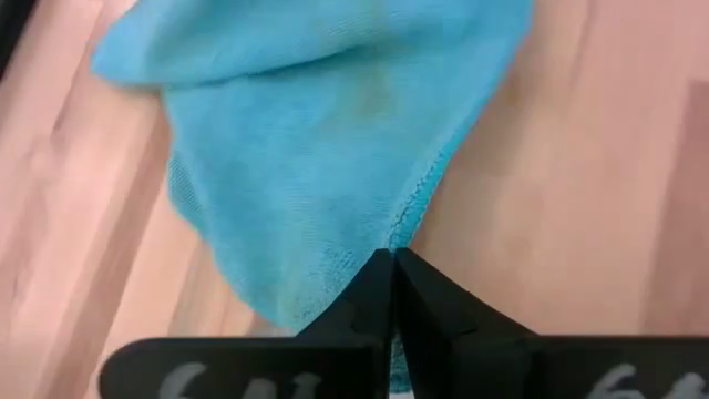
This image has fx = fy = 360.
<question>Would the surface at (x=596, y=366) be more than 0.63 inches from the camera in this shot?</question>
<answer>Yes</answer>
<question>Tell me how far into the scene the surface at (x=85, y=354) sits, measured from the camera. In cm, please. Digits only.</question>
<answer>22.4</answer>
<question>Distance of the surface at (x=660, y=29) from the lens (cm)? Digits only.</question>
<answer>15.6</answer>
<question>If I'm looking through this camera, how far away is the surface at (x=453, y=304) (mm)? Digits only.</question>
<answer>69</answer>
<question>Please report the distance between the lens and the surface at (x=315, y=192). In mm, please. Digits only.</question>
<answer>188</answer>
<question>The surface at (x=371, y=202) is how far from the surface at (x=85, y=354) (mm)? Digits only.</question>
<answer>208</answer>
